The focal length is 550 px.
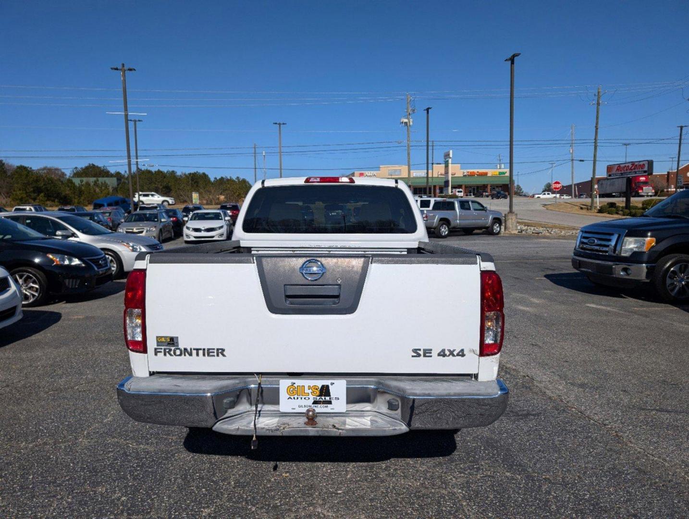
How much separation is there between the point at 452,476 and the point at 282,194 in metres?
2.77

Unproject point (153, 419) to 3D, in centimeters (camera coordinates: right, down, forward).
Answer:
(-107, 90, 311)

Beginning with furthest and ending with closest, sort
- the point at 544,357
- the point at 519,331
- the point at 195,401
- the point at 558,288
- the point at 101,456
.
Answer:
the point at 558,288
the point at 519,331
the point at 544,357
the point at 101,456
the point at 195,401

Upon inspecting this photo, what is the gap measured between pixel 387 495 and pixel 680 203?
9.63 metres

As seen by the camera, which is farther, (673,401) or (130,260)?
(130,260)

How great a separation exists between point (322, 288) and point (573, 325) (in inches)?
232

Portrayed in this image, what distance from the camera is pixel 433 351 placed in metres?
3.19

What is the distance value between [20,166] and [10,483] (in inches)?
2794

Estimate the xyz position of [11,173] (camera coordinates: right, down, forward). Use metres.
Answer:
(-41.93, -10.87, 69.75)

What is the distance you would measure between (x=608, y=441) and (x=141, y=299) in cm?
340

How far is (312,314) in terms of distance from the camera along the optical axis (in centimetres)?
314

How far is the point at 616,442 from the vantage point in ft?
13.2

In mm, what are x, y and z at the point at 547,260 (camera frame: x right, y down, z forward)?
(5991, 36, 16375)

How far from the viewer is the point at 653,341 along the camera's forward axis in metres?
7.00

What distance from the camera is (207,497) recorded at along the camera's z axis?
327cm

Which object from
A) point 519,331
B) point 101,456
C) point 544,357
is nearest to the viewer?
point 101,456

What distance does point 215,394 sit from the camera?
3.05 meters

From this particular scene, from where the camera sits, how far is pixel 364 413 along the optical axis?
10.3 ft

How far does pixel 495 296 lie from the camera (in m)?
3.21

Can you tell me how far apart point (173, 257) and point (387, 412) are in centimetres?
150

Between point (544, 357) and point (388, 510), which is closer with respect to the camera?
point (388, 510)

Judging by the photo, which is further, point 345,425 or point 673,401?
point 673,401

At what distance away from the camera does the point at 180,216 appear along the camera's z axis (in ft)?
101
